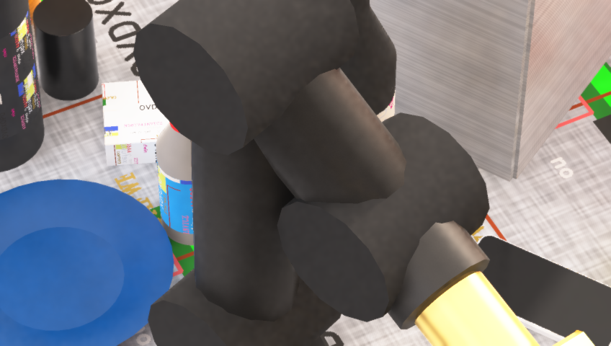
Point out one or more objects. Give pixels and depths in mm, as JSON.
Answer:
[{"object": "cylinder", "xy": [65, 48], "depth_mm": 1964}]

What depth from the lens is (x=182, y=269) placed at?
6.194ft

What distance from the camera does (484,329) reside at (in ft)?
5.077

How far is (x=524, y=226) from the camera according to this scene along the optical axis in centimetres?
191.9

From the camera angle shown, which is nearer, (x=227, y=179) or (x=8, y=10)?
(x=227, y=179)

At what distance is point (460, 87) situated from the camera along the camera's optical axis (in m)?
1.906

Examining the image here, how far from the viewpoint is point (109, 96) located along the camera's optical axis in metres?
1.979

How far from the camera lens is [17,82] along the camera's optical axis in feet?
6.213

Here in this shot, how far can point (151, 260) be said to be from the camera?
73.93 inches

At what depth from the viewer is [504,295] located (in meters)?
1.860

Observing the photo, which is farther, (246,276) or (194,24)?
(246,276)

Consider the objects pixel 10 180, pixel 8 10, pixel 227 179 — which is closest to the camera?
pixel 227 179

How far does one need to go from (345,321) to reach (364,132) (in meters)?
0.354

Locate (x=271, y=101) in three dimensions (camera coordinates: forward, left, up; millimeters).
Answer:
(1467, 21, 46)

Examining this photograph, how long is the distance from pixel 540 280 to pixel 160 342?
333 mm

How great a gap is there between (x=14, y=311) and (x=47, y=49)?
246mm

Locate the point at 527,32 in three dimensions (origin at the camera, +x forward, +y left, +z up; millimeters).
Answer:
(1821, -176, 111)

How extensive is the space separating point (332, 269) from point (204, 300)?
13.5 centimetres
